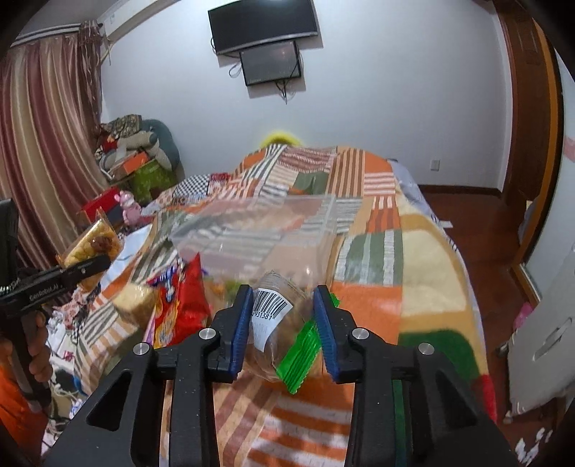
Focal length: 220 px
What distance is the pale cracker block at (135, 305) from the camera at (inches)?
10.2
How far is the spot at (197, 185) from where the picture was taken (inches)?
44.4
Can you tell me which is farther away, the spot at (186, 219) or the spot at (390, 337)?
spot at (186, 219)
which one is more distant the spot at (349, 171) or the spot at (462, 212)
spot at (462, 212)
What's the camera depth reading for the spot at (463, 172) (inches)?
54.8
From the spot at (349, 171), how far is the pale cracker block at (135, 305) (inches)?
27.6
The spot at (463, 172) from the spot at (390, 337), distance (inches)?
79.2
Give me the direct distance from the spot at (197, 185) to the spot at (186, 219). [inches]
28.3
